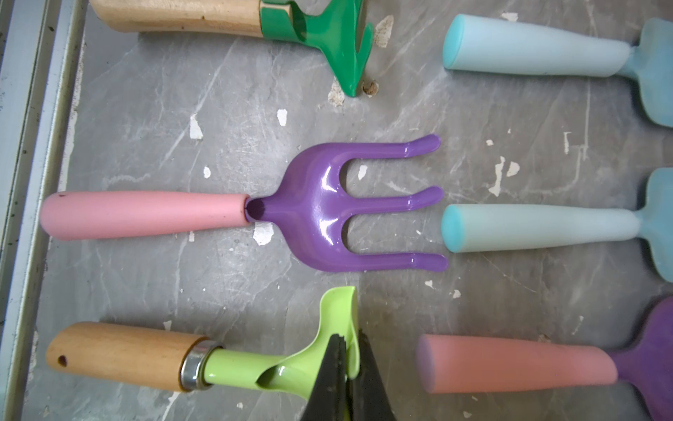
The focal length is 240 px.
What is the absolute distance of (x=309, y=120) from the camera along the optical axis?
5.90 inches

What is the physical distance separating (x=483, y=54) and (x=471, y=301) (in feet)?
0.45

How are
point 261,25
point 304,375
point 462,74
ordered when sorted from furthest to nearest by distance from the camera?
point 462,74, point 261,25, point 304,375

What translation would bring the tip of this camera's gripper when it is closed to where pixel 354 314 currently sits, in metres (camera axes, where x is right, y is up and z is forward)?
(0.005, 0.009, 0.008)

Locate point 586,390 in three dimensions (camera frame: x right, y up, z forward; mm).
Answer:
(145, -99, 140)

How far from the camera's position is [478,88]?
0.508 feet

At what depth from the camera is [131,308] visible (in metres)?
0.14

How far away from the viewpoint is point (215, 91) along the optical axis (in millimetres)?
149

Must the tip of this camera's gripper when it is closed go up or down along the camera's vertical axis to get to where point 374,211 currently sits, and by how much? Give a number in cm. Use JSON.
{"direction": "up", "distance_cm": 5.1}

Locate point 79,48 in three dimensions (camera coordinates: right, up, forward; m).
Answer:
(-0.168, 0.096, 0.150)

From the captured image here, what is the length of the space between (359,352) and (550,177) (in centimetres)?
15.9

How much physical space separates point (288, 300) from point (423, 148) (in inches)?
4.67

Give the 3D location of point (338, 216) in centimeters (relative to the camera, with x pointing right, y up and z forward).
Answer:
(-0.2, -0.3, 14.1)

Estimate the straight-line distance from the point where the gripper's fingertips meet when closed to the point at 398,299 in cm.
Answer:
5.9

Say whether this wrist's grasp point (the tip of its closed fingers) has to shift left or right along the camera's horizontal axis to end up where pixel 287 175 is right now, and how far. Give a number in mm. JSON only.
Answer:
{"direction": "left", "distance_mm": 34}

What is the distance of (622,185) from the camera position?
151 mm

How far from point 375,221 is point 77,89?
20.2 centimetres

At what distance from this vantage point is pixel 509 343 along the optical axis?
0.13 m

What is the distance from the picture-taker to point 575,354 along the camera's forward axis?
0.429 ft

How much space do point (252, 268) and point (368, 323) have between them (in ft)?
0.25

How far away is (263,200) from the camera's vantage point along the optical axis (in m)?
0.14

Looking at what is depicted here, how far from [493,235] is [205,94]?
0.622 ft

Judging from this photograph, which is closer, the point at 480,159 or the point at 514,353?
the point at 514,353

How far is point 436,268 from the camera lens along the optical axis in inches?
5.59

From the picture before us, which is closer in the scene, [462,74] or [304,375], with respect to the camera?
[304,375]

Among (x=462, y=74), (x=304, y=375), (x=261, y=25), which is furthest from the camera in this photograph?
(x=462, y=74)
